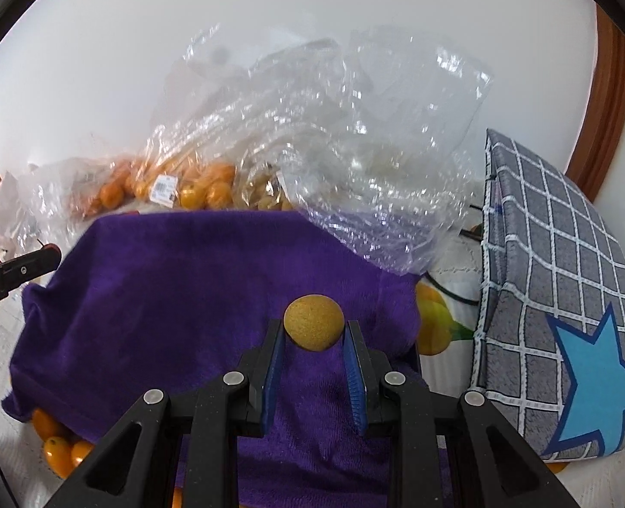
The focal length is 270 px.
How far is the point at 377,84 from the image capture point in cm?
22.1

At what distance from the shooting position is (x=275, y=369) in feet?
0.284

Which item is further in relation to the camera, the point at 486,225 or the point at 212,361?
the point at 486,225

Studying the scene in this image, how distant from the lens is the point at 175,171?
29.3cm

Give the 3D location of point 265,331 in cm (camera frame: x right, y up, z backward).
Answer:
(-3.2, -5.3, -17.3)

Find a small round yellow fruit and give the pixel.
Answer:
(314,322)

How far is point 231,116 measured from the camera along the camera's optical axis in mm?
286

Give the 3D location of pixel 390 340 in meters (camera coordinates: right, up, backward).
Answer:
(0.045, -0.050, -0.143)

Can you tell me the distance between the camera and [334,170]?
0.226 meters

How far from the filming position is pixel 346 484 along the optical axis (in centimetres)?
9.6

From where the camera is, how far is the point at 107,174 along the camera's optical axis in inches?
11.82

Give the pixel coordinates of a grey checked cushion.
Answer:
(559, 278)

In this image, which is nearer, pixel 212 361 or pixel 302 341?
pixel 302 341

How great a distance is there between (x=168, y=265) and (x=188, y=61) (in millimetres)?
274

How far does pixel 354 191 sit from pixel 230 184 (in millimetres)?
152

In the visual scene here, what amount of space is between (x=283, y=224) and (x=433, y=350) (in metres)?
0.154

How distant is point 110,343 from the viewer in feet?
0.533

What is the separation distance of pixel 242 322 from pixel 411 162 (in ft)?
0.580

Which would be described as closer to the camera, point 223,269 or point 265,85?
point 223,269
